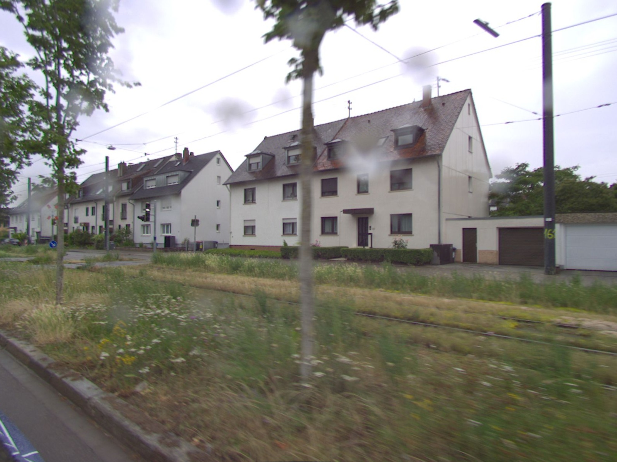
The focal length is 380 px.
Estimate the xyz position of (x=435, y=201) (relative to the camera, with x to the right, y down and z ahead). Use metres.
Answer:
(7.62, -1.73, 23.13)

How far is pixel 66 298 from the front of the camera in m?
7.33

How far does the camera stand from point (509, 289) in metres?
9.57

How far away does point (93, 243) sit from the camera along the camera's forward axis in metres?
55.3

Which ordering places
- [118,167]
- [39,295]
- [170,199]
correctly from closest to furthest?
[39,295], [170,199], [118,167]

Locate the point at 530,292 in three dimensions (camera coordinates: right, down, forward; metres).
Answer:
(5.31, 1.43, 9.29)

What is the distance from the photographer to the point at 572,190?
76.3 ft

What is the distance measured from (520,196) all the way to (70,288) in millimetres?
30787

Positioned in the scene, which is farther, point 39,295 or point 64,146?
point 39,295

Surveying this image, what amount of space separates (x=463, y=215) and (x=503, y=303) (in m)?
17.6

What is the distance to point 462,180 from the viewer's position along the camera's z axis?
2562cm

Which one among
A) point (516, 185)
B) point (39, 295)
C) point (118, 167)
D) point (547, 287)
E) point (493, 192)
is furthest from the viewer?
point (118, 167)

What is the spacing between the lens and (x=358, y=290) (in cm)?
1103

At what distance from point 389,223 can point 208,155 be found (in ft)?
92.1

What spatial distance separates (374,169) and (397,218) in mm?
3541

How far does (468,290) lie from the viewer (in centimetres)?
1014

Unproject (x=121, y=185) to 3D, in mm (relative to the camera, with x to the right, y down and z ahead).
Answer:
(-24872, -5892, 50780)

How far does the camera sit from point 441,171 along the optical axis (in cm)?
2292

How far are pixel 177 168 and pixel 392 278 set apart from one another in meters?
41.9

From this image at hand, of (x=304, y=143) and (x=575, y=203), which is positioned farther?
(x=575, y=203)

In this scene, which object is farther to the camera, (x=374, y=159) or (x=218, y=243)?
(x=218, y=243)

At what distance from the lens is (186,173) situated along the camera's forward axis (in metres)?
42.9

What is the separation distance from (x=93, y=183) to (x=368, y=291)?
6415 centimetres
